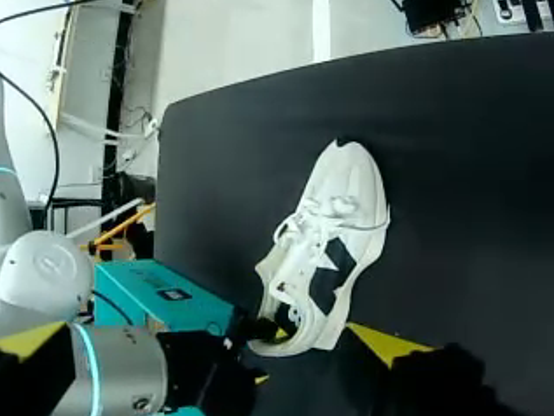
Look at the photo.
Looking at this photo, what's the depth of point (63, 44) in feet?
7.3 ft

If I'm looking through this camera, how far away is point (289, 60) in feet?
5.4 ft

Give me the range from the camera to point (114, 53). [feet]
10.2 ft

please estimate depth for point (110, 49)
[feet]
10.1 ft

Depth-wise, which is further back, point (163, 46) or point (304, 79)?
point (163, 46)

